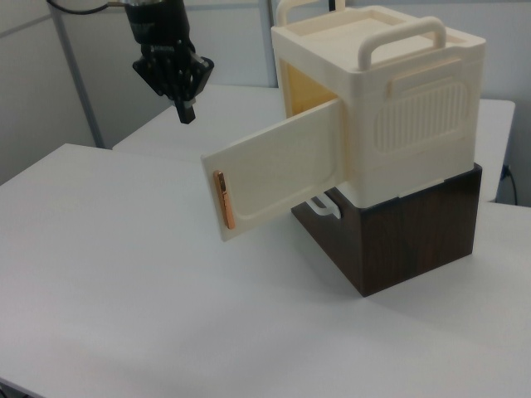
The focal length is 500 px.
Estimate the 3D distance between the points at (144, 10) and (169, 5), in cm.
3.1
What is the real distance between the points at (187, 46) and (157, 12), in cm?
5.8
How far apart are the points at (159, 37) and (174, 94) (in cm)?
9.5
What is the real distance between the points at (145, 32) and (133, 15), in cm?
2.5
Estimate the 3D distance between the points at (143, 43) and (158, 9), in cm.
5.0
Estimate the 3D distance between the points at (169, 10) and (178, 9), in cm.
1.6
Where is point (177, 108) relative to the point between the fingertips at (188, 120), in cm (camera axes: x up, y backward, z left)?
1.5, 1.9, 1.4
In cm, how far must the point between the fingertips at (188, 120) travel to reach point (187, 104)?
3.3
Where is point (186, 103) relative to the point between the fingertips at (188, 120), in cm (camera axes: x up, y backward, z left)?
2.0, 2.9, -0.1
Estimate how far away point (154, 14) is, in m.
0.621
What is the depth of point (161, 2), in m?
0.650
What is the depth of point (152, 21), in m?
0.626
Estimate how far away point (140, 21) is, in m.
0.630
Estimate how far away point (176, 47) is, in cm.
66.0
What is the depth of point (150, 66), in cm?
71.5
